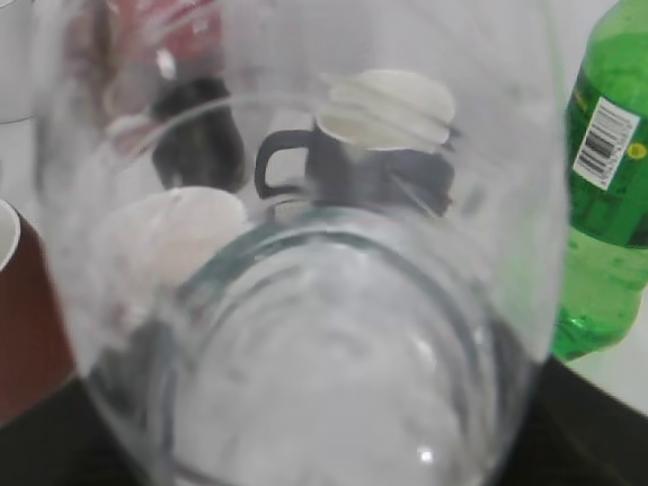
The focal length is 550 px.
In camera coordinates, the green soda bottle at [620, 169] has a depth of 7.4 in.
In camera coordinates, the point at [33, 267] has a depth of 9.6 in.
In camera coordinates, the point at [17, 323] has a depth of 9.3 in.
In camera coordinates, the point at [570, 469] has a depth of 2.4 in.
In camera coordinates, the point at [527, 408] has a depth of 3.0 in.
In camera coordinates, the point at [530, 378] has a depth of 3.3 in.
